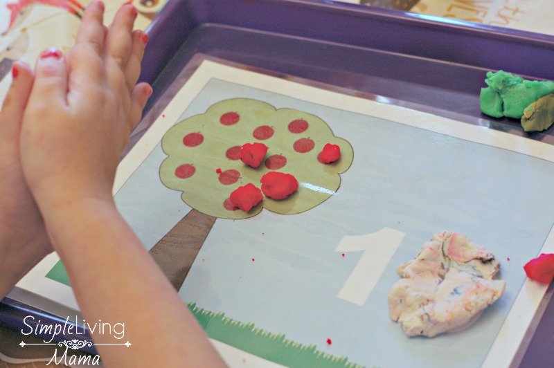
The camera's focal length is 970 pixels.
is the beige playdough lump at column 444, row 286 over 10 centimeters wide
No.
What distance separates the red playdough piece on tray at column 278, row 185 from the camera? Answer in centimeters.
62.2 centimeters.
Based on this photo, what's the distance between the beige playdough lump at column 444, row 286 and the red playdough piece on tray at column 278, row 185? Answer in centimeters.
13.1 centimeters.
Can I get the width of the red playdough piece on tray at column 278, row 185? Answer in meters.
0.023 meters.
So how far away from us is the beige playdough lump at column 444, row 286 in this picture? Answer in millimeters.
553 millimeters.
